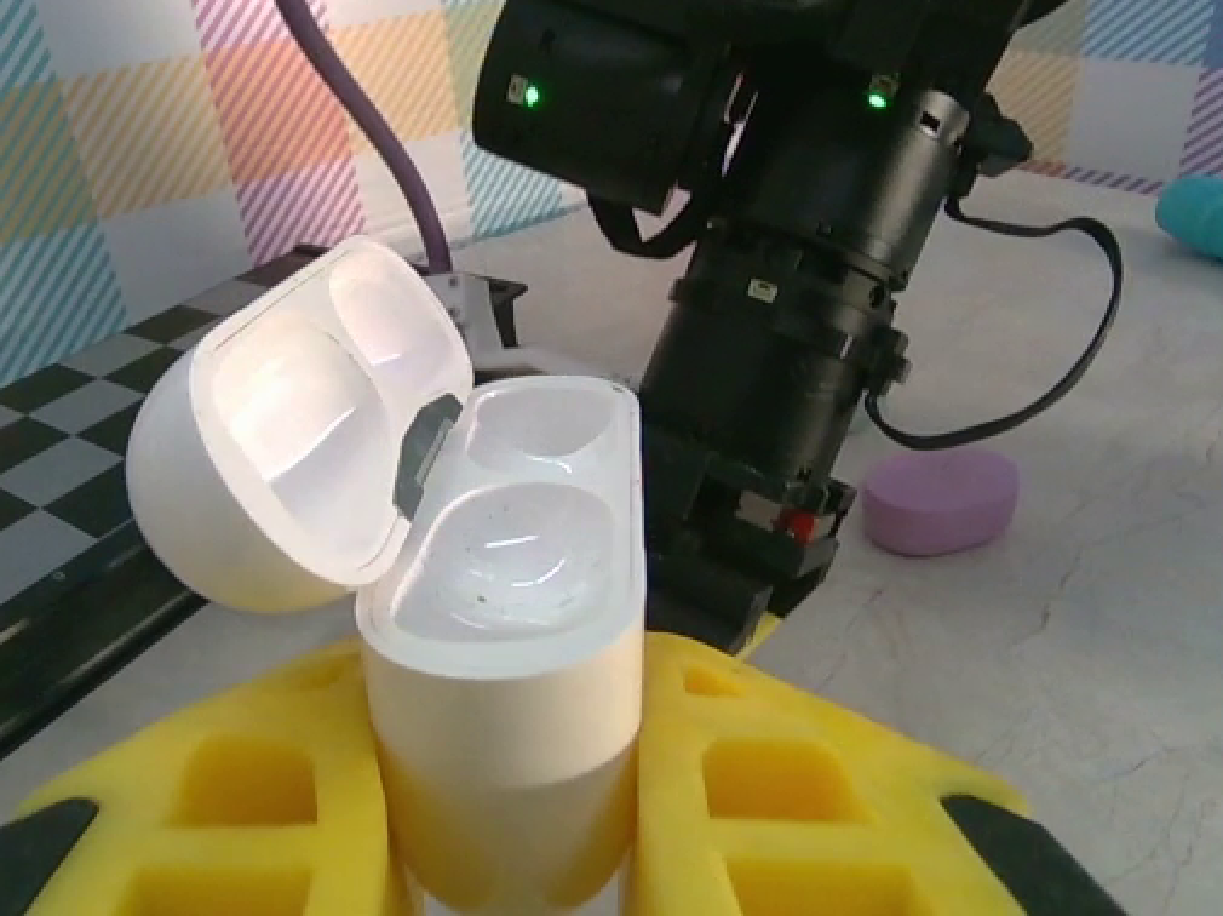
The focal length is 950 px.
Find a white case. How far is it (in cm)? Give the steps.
Position in the image: (504, 594)
Endpoints: (256, 304), (631, 767)
Apparent size = sqrt((631 - 256)^2 + (767 - 304)^2) = 596 px
Actual size ≈ 4.4 cm
Depth = focal length * actual size / apparent size = 950 * 4.4 / 596 = 7.0 cm
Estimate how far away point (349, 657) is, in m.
0.080
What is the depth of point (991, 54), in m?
0.204
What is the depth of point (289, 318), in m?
0.079
